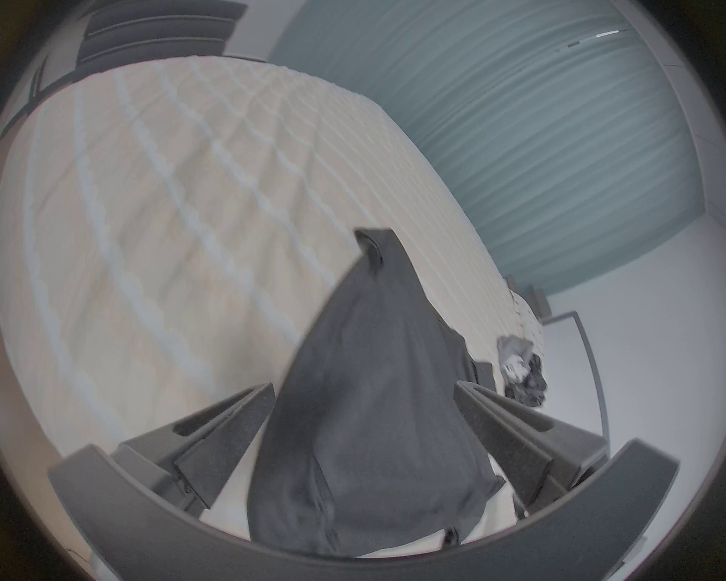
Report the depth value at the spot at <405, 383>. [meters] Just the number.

0.226

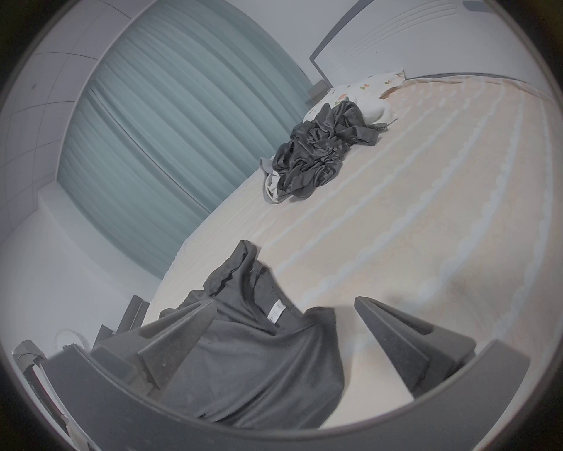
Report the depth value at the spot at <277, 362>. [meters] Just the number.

0.135

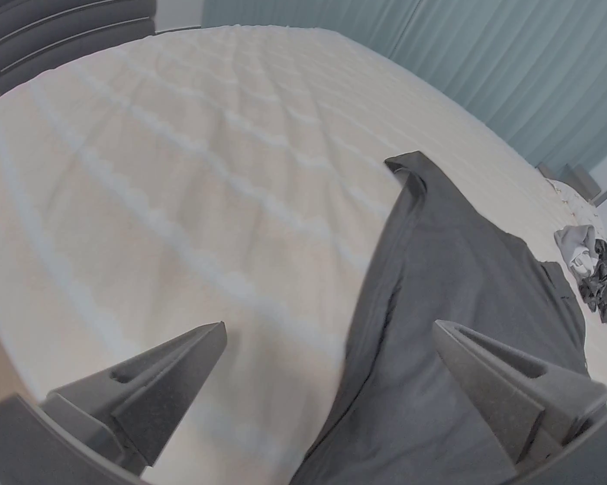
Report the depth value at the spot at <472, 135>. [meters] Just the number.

0.590

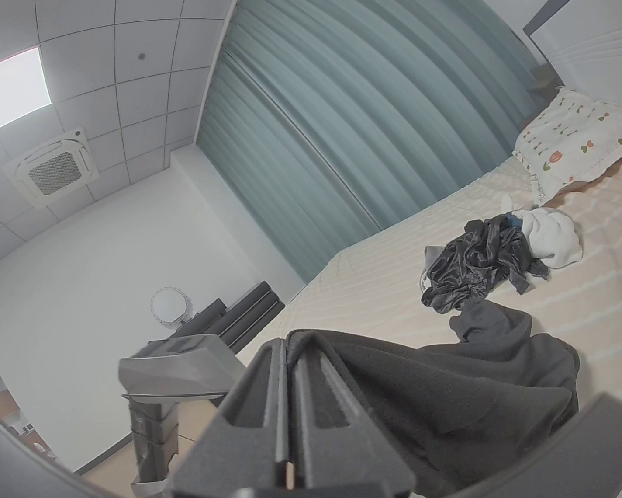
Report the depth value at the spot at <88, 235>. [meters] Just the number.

2.277

